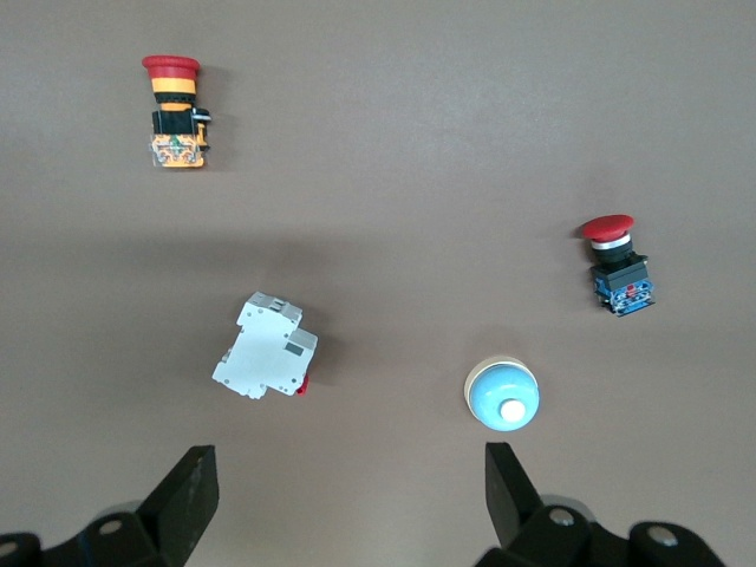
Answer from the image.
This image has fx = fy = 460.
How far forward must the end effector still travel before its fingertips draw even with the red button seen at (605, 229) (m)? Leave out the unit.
0.204
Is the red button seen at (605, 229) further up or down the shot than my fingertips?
up
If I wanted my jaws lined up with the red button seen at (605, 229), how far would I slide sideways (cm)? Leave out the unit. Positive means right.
19.0
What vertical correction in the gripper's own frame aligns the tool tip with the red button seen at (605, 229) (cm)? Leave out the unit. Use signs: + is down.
-8.0
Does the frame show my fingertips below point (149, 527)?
no
